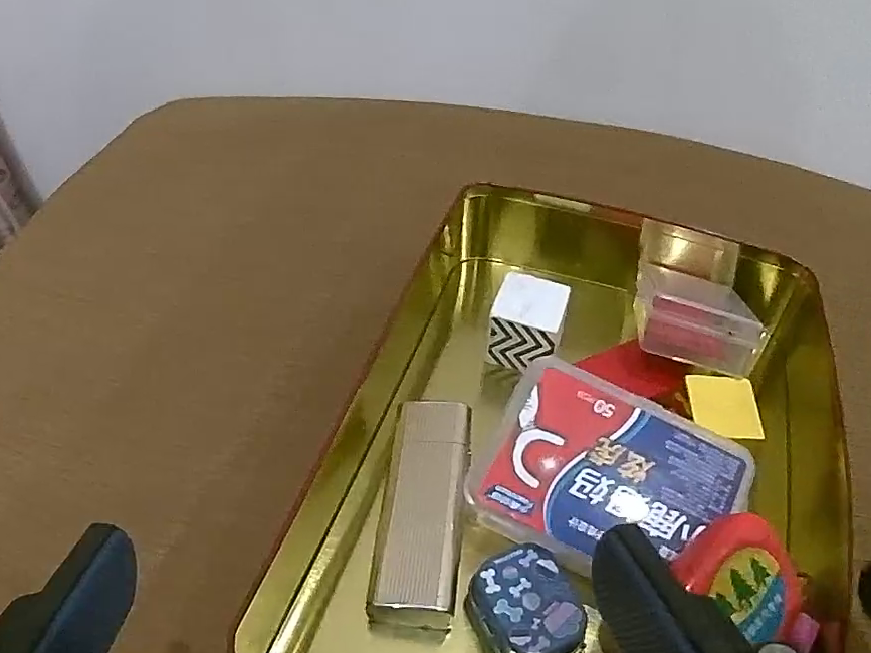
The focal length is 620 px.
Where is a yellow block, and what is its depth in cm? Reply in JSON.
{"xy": [724, 404], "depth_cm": 21.4}
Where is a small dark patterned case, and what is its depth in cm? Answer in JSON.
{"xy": [525, 600], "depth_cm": 18.0}
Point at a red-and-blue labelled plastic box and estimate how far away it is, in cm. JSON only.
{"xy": [619, 462], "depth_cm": 18.8}
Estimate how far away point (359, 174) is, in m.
0.389
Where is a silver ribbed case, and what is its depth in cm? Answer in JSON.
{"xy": [418, 517], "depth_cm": 20.5}
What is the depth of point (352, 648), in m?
0.198
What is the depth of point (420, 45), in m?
0.411
